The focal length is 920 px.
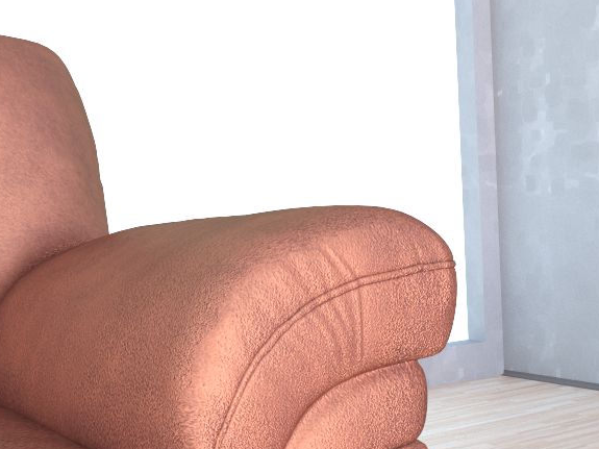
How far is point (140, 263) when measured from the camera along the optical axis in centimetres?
90

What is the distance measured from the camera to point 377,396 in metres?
0.75

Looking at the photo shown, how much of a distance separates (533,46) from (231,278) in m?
2.84

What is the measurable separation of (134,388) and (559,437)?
1.97 meters

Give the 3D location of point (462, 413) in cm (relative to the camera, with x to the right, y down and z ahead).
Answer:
(51, 59, 284)

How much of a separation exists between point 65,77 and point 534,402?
6.71 ft

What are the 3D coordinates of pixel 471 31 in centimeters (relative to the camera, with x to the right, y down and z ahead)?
(64, -72, 346)

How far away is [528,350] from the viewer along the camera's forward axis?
133 inches

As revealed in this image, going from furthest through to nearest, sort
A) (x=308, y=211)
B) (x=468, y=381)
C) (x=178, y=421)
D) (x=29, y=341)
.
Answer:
(x=468, y=381), (x=29, y=341), (x=308, y=211), (x=178, y=421)

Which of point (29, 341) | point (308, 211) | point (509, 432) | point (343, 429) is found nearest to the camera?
point (343, 429)

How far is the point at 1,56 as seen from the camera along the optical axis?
4.40 ft

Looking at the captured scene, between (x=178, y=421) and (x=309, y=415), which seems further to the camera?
(x=309, y=415)

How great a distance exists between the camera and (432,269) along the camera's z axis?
778mm

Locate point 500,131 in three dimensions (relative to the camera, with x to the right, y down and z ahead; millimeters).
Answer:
(757, -348, 3474)

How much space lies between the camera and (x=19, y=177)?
1.25 metres

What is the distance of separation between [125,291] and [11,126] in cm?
51

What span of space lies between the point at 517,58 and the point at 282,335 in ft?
9.48

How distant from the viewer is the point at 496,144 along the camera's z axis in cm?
350

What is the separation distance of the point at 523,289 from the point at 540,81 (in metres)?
0.75

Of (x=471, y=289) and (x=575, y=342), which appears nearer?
(x=575, y=342)

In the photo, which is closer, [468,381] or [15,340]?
[15,340]

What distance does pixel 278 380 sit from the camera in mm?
697

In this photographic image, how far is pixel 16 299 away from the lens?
1.15 m
